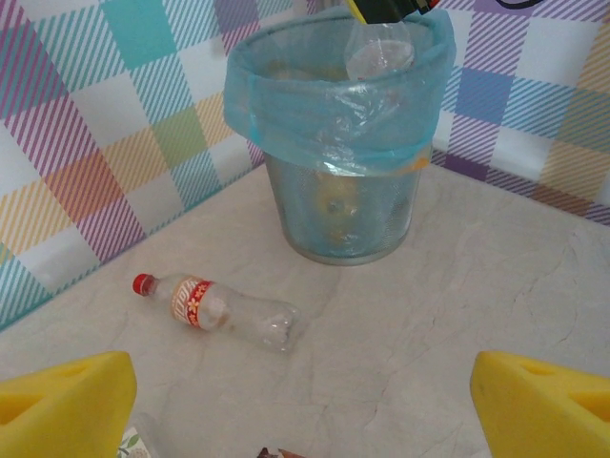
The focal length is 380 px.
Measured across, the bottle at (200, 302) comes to 62 mm.
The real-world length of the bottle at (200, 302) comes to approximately 244 mm.
